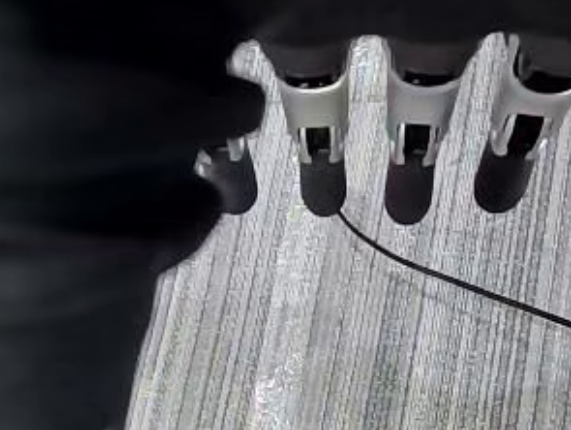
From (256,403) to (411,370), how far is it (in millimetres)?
173

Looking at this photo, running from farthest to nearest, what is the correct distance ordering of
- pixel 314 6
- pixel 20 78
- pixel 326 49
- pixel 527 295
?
pixel 527 295, pixel 326 49, pixel 314 6, pixel 20 78

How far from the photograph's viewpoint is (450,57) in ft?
0.395

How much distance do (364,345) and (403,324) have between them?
0.046m

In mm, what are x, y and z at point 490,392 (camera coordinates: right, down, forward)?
(202, 173, 547)

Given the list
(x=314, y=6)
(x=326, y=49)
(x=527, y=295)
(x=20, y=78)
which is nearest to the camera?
(x=20, y=78)

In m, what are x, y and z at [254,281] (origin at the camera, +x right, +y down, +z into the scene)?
(-0.035, 0.077, 0.665)

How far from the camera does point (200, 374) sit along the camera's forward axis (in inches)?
25.67

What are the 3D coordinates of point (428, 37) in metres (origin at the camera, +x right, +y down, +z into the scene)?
(0.021, -0.026, 0.090)

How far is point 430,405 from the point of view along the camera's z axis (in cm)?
56.1

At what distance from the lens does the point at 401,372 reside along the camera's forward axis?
0.579m

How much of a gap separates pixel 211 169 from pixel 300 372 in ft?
1.671

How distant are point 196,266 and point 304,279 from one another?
0.137m

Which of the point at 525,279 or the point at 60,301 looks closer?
the point at 60,301

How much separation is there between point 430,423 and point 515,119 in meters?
0.486

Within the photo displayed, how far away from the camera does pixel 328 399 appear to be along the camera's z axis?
0.595 meters

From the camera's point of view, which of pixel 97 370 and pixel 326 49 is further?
pixel 326 49

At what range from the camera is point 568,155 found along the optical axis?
599 mm

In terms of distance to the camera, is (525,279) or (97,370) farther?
(525,279)

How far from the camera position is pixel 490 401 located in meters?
0.544

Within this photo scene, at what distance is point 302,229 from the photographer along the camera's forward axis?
0.664 meters

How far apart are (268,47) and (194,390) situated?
1.928 feet

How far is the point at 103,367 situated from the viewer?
0.064 metres
